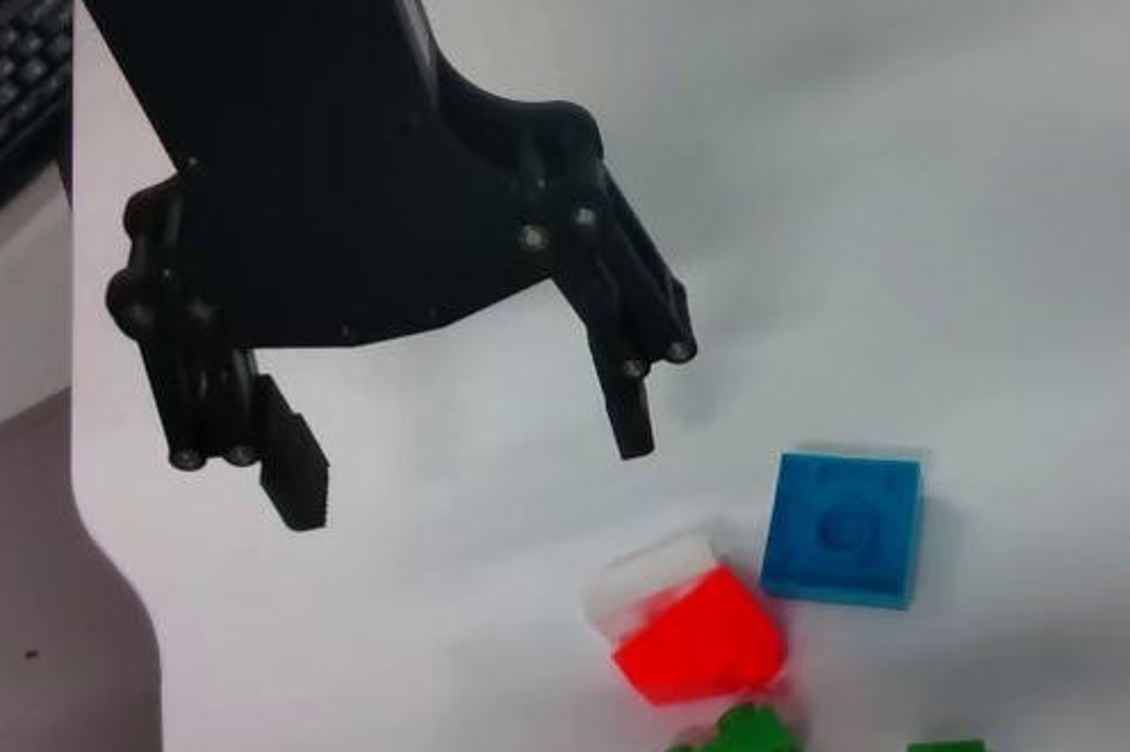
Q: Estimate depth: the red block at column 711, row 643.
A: Estimated at 290 mm.
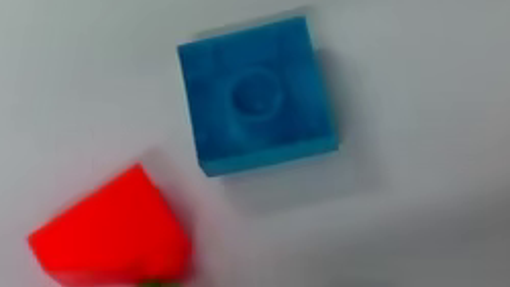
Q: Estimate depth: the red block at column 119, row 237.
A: Estimated at 276 mm.
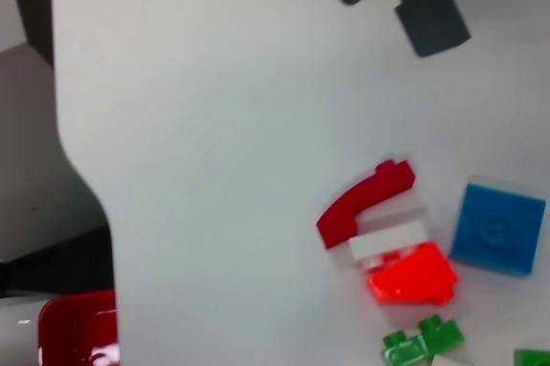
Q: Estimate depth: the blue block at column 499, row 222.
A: Estimated at 242 mm.
